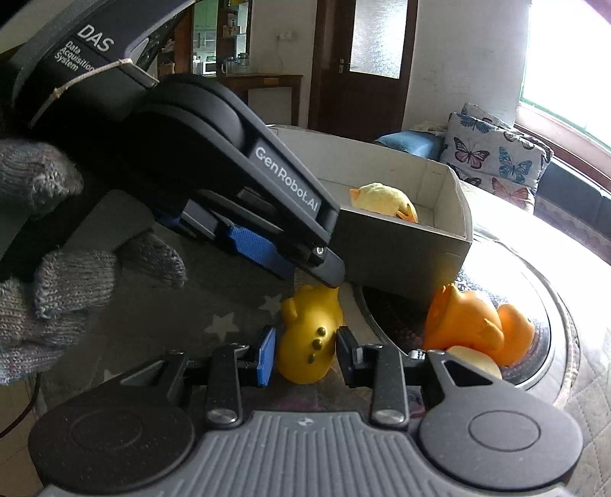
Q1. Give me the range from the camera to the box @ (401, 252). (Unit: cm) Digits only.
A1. 20.5

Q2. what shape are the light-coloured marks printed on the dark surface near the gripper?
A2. five-pointed stars

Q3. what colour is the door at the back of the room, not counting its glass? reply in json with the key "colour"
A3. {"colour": "brown"}

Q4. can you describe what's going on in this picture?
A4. a black gripper is reaching down to a small yellow toy on a table, with a hand in a grey knitted glove at the left. an open box with a pale yellow toy inside sits behind it, and some orange toys lie to the right. further back there's a blue seat with cushions by a bright window and a door.

